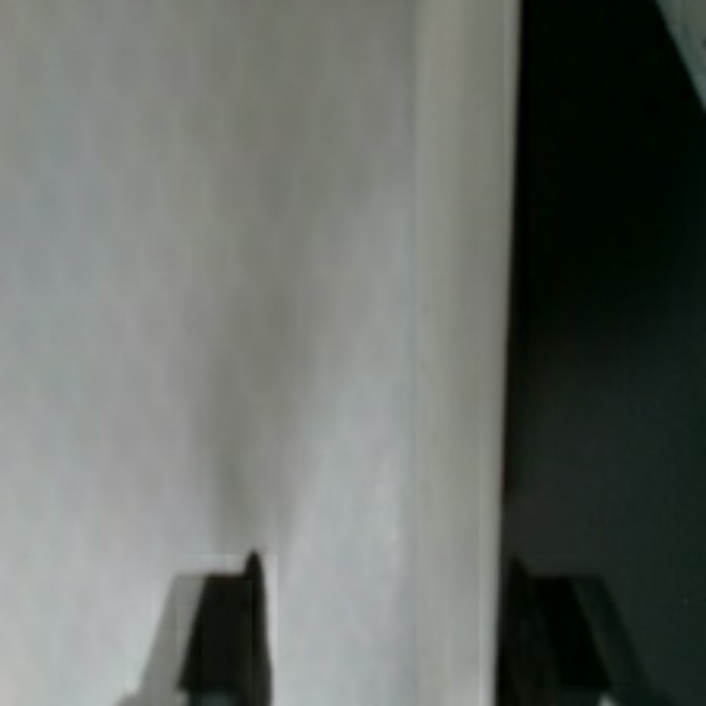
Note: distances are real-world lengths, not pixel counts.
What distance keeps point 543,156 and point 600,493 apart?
0.044m

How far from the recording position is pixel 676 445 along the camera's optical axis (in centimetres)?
10.6

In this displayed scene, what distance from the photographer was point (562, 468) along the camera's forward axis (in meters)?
0.105

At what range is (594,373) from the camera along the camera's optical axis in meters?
0.102

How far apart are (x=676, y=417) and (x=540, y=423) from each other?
29mm

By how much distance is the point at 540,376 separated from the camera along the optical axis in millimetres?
101

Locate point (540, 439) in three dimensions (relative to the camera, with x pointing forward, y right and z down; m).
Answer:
(0.103, 0.038, 0.011)

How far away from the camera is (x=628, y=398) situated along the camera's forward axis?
10.3 centimetres

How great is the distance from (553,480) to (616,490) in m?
0.015

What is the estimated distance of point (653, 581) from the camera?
0.112 meters

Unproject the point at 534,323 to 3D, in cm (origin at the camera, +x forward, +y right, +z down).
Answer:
(10.0, 3.5, -0.3)

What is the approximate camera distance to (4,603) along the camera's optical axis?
0.108m

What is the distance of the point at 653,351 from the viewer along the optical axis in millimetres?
102

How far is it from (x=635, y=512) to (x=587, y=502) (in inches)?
0.43

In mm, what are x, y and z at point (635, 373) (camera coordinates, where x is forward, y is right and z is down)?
(103, 57, 3)

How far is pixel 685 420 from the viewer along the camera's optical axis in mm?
105
